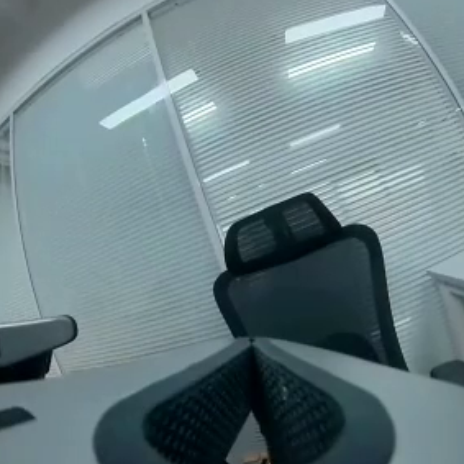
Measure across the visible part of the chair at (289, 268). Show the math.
True size ≈ 47.7 cm
Edge pixels: (224, 256), (387, 287)
Size in the image = √((387 − 224)² + (287 − 256)²) = 166 px
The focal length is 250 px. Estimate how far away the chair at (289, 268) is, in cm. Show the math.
Depth = focal length × true size / size in the image = 250 × 47.7 / 166 = 71.8 cm
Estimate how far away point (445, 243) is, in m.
0.742
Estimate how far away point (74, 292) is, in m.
1.000
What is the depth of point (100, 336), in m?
0.960
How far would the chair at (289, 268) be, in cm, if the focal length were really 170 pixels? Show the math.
Depth = focal length × true size / size in the image = 170 × 47.7 / 166 = 48.8 cm
